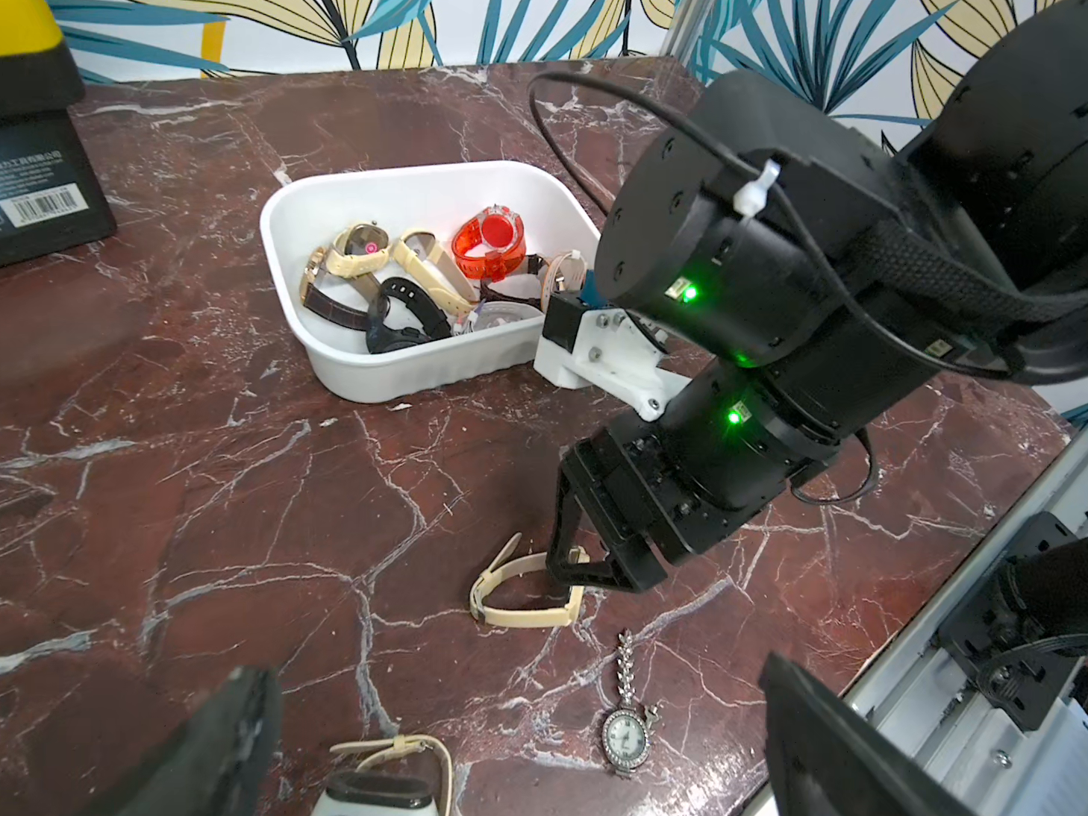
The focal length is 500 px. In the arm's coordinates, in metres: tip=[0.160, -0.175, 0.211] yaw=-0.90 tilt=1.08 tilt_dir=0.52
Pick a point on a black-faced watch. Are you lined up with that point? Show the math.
Black-faced watch: at (376, 795)
Spot straight below the gripper: (420, 733)
Error right in the picture ≈ -0.019 m
Error up in the picture ≈ -0.022 m
Picture right, in the arm's axes = (cos(yaw), sin(yaw)) = (cos(-0.90), sin(-0.90)) = (0.622, -0.783)
Picture up, in the arm's axes = (-sin(yaw), cos(yaw)) = (0.783, 0.622)
Move = error right * picture right + error up * picture up = -0.019 * (0.622, -0.783) + (-0.022) * (0.783, 0.622) = (-0.029, 0.001) m
New position = tip + move = (0.160, -0.175) + (-0.029, 0.001) = (0.131, -0.174) m
Distance to move = sqrt((-0.029)^2 + 0.001^2) = 0.029 m
Lined up (within 0.02 m)? 0.029 >= 0.02, so no
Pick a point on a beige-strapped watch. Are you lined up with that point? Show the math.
Beige-strapped watch: at (521, 601)
Spot straight below the gripper: (420, 733)
Error right in the picture ≈ 0.057 m
Error up in the picture ≈ 0.066 m
Picture right, in the arm's axes = (cos(yaw), sin(yaw)) = (cos(-0.90), sin(-0.90)) = (0.622, -0.783)
Picture up, in the arm's axes = (-sin(yaw), cos(yaw)) = (0.783, 0.622)
Move = error right * picture right + error up * picture up = 0.057 * (0.622, -0.783) + 0.066 * (0.783, 0.622) = (0.087, -0.004) m
New position = tip + move = (0.160, -0.175) + (0.087, -0.004) = (0.247, -0.179) m
Distance to move = sqrt(0.087^2 + (-0.004)^2) = 0.087 m
Lined up (within 0.02 m)? 0.087 >= 0.02, so no
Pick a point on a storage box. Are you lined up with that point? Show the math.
Storage box: at (410, 374)
Spot straight below the gripper: (420, 733)
Error right in the picture ≈ -0.028 m
Error up in the picture ≈ 0.185 m
Picture right, in the arm's axes = (cos(yaw), sin(yaw)) = (cos(-0.90), sin(-0.90)) = (0.622, -0.783)
Picture up, in the arm's axes = (-sin(yaw), cos(yaw)) = (0.783, 0.622)
Move = error right * picture right + error up * picture up = -0.028 * (0.622, -0.783) + 0.185 * (0.783, 0.622) = (0.127, 0.137) m
New position = tip + move = (0.160, -0.175) + (0.127, 0.137) = (0.287, -0.038) m
Distance to move = sqrt(0.127^2 + 0.137^2) = 0.187 m
Lined up (within 0.02 m)? 0.187 >= 0.02, so no
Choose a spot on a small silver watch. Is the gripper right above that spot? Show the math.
Small silver watch: at (622, 735)
Spot straight below the gripper: (420, 733)
Error right in the picture ≈ 0.112 m
Error up in the picture ≈ -0.001 m
Picture right, in the arm's axes = (cos(yaw), sin(yaw)) = (cos(-0.90), sin(-0.90)) = (0.622, -0.783)
Picture up, in the arm's axes = (-sin(yaw), cos(yaw)) = (0.783, 0.622)
Move = error right * picture right + error up * picture up = 0.112 * (0.622, -0.783) + (-0.001) * (0.783, 0.622) = (0.069, -0.088) m
New position = tip + move = (0.160, -0.175) + (0.069, -0.088) = (0.229, -0.263) m
Distance to move = sqrt(0.069^2 + (-0.088)^2) = 0.112 m
Lined up (within 0.02 m)? 0.112 >= 0.02, so no
